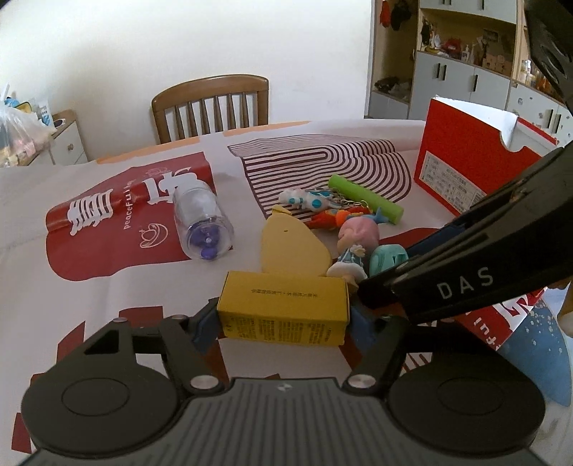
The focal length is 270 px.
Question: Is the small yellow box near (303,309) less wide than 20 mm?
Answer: No.

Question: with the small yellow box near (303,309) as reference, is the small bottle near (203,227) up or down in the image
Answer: Up.

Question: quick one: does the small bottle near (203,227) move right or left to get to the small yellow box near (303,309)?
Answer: Right.

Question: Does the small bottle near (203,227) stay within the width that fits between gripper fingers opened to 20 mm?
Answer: No.

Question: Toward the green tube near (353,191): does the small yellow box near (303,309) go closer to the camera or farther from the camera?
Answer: Farther.

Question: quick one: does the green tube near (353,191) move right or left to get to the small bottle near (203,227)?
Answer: Left.

